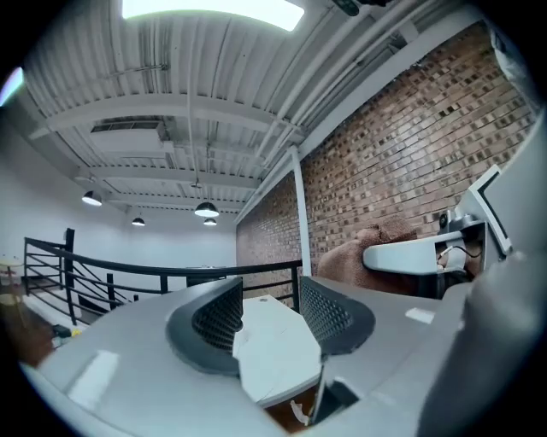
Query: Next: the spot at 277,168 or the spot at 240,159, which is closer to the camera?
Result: the spot at 277,168
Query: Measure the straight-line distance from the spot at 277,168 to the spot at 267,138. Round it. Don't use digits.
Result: sixty-two centimetres
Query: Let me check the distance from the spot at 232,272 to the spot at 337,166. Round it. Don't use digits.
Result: one hundred fifty-five centimetres
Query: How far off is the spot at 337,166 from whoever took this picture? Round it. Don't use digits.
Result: one hundred twenty-two centimetres
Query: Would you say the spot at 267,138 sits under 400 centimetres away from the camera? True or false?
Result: true
